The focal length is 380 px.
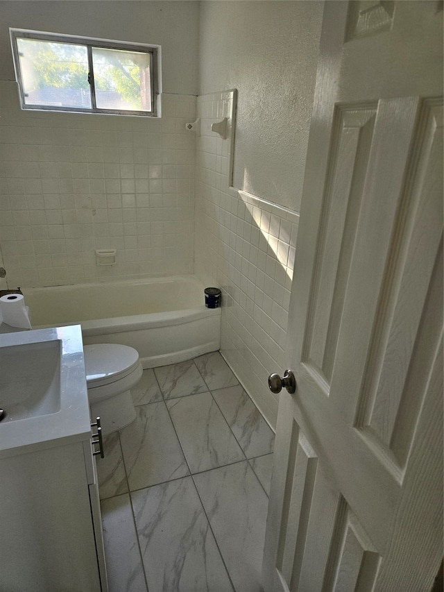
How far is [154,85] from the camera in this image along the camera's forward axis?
9.55ft

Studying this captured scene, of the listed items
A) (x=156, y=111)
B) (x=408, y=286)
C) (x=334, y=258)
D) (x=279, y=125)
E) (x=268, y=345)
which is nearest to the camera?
(x=408, y=286)

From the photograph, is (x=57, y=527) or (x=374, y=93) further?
(x=57, y=527)

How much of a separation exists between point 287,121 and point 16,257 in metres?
2.28

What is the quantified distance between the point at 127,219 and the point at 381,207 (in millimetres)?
2727

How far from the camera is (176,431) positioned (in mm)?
2145

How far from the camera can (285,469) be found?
1.14 metres

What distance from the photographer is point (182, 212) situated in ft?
10.7

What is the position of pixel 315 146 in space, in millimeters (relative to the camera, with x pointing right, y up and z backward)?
(212, 340, -865)

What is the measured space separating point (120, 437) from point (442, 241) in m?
1.98

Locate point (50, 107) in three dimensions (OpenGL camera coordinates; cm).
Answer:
(-123, 135, -272)

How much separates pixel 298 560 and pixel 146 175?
2734 millimetres

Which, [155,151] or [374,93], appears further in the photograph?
[155,151]

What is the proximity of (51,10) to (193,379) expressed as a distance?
2561 mm

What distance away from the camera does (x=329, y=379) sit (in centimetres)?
88

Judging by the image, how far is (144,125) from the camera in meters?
2.92

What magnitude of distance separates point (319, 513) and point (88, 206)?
8.92ft

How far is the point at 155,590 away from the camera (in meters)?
1.40

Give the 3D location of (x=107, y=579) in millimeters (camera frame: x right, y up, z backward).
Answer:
(-426, -1059, -1423)

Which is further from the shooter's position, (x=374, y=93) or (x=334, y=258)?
(x=334, y=258)

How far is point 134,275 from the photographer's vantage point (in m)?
3.33

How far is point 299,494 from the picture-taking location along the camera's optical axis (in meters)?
1.06

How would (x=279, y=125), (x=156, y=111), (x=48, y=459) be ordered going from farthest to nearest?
1. (x=156, y=111)
2. (x=279, y=125)
3. (x=48, y=459)
